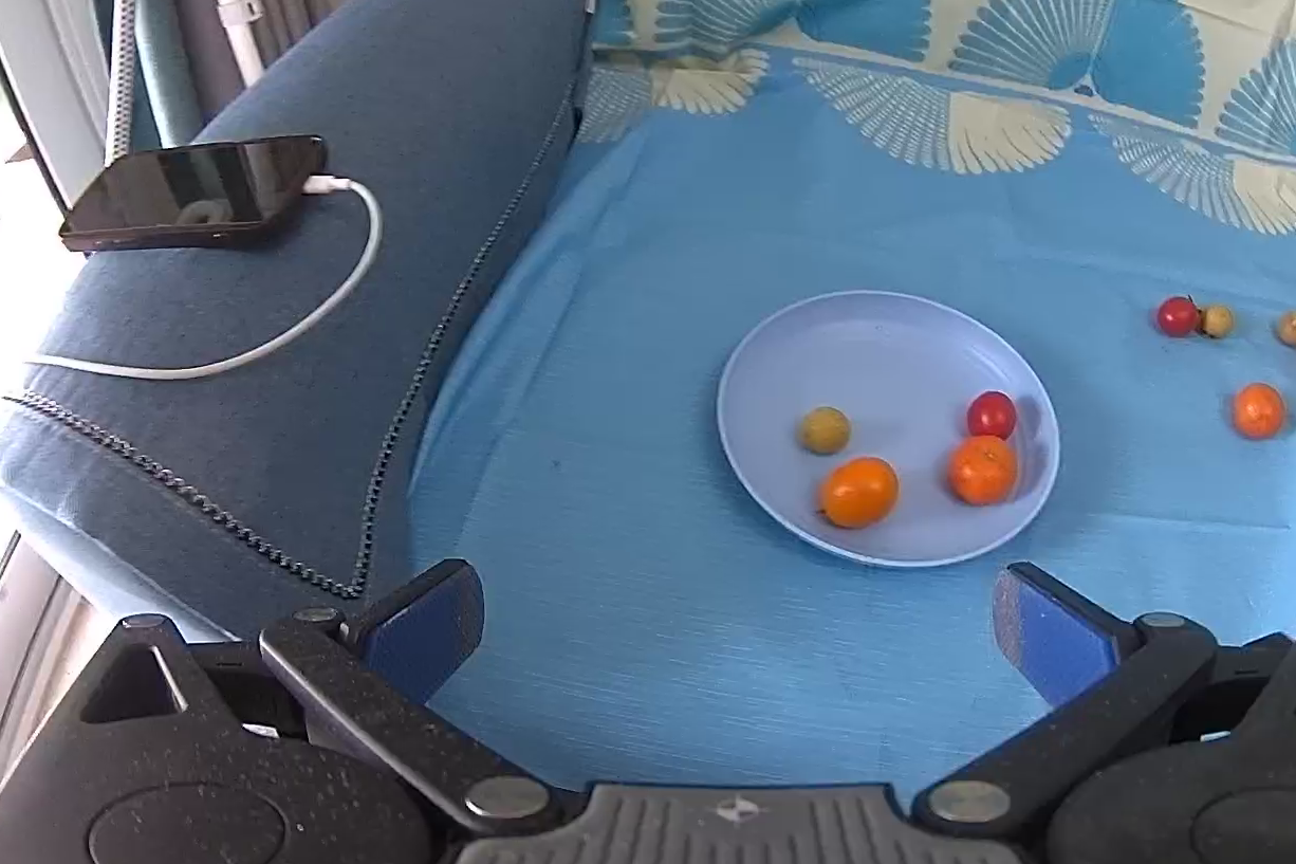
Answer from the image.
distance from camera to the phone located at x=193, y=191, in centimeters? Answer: Roughly 31.7 cm.
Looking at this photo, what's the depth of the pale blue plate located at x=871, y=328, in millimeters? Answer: I'd say 494 mm.
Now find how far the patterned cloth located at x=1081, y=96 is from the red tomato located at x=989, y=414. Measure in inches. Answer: I get 17.4 in.
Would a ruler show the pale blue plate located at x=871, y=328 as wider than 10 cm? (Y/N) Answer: Y
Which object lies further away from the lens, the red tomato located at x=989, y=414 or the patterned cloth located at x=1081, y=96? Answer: The more distant is the patterned cloth.
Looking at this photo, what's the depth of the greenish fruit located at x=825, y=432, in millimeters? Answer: Looks like 431 mm.
